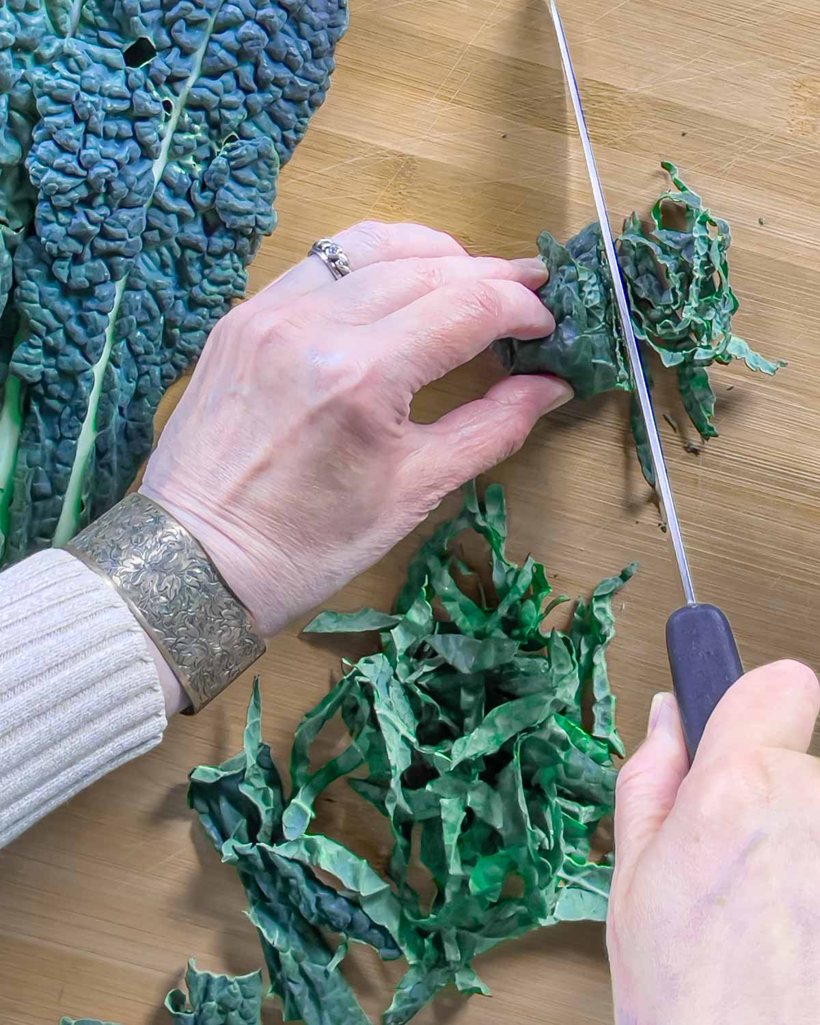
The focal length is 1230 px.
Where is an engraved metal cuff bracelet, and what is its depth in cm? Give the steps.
Position in the image: (172, 594)
Edge pixels: (108, 510), (236, 676)
Size in the image = √((236 - 108)² + (676 - 510)²) = 210 px
Real size ≈ 7.0 cm
Distance = focal length × real size / size in the image = 1230 × 7.0 / 210 = 41.0 cm
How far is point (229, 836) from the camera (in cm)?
48.1
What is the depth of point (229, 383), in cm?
42.4
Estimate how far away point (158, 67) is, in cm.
42.3
